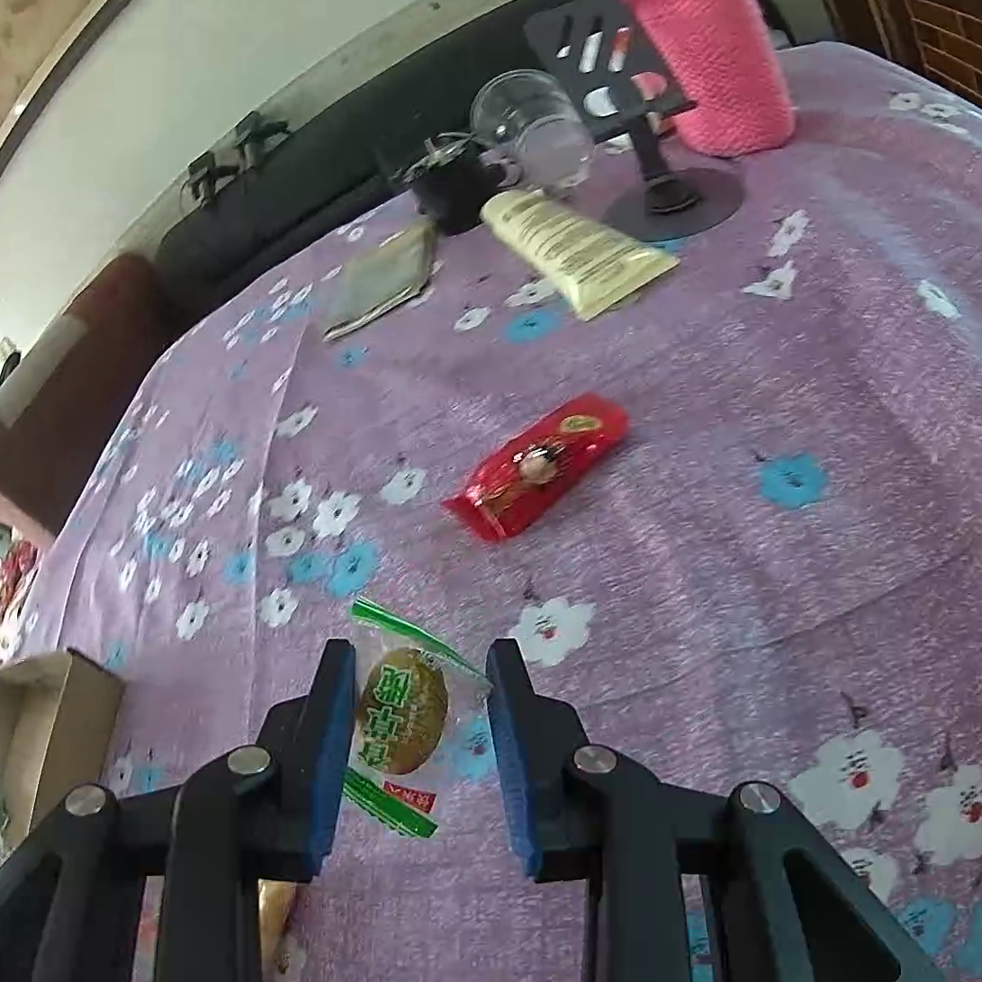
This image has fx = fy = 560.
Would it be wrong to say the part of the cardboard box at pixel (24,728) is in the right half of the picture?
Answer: Yes.
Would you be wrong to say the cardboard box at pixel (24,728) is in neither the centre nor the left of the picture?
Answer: Yes.
